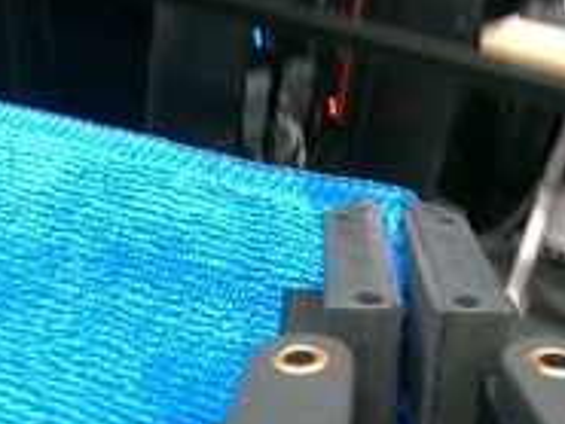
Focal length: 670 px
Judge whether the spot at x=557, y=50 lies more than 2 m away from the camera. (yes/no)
No.
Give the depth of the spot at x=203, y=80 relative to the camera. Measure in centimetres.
149.4 cm.
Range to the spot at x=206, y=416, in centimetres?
14.8 cm.
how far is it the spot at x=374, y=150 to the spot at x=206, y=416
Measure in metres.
1.767 m.
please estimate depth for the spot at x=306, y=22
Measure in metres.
0.975 m.
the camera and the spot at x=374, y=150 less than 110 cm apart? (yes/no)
No.
